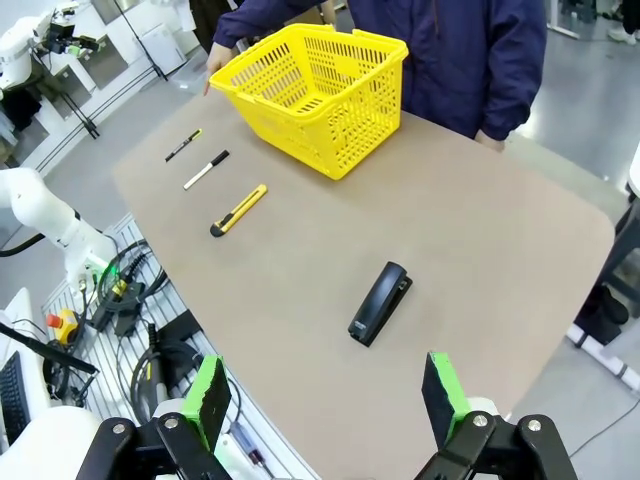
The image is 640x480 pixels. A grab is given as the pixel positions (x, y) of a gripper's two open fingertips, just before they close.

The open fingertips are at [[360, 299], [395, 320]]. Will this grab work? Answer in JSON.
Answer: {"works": true}

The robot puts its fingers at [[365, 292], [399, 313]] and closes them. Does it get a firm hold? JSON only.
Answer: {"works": true}

